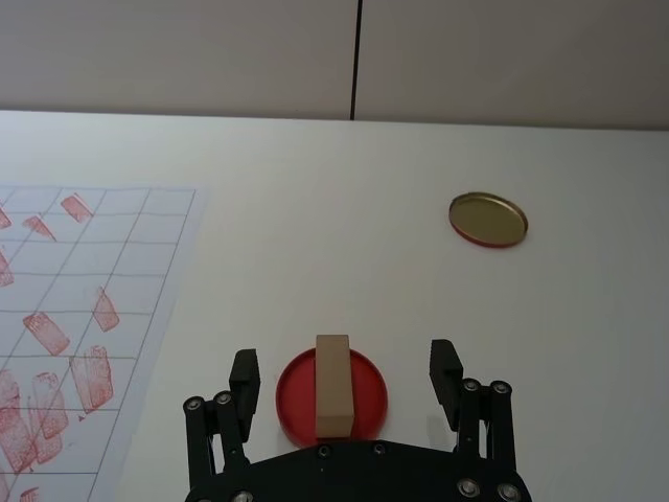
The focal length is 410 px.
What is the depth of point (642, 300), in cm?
30.5
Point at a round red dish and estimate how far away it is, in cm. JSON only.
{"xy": [296, 387], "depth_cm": 24.1}
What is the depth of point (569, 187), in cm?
39.5
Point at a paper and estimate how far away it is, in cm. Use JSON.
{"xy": [94, 258], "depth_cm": 30.9}
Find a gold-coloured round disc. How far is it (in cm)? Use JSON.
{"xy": [488, 220], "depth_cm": 35.3}
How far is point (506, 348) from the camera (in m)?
0.27
